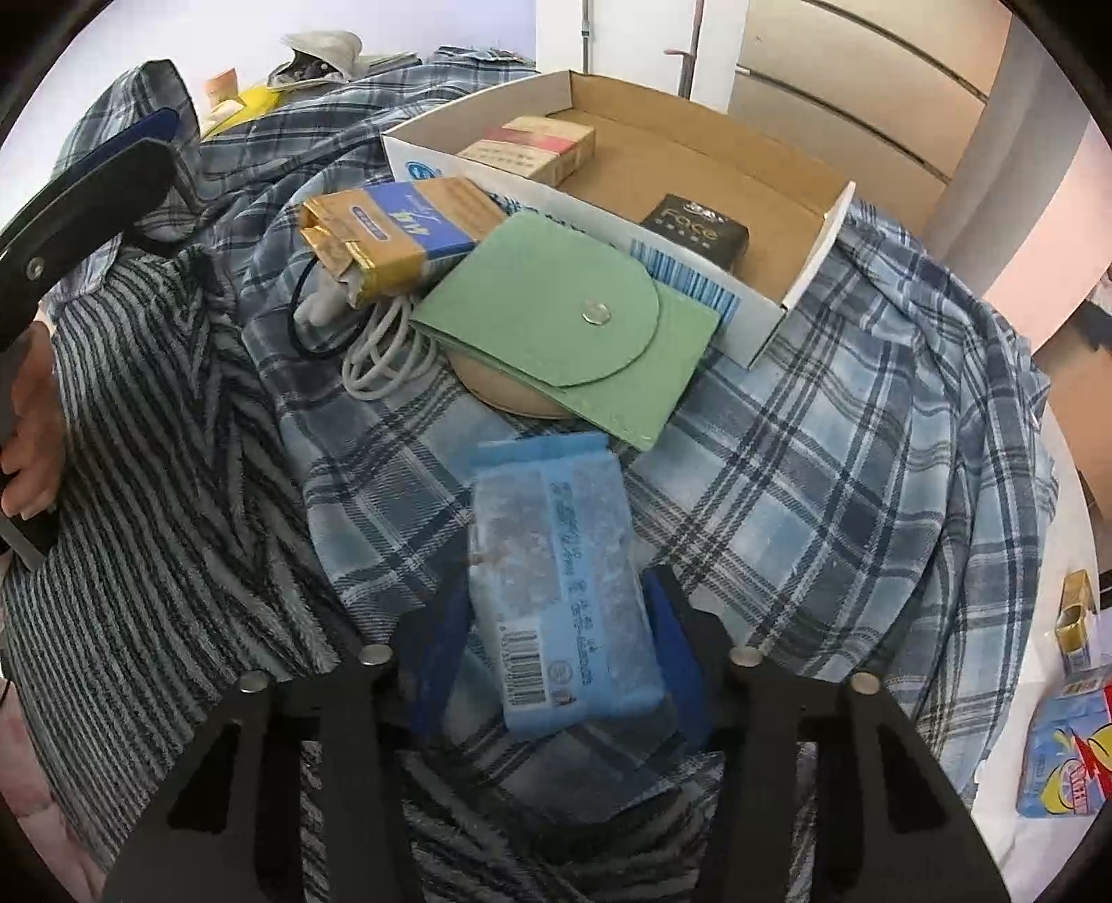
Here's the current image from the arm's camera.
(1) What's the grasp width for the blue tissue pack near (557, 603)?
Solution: 4.1 cm
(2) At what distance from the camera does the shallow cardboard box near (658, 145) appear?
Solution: 24.3 cm
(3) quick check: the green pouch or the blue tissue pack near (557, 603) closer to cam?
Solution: The blue tissue pack
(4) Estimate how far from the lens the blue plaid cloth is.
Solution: 14.1 cm
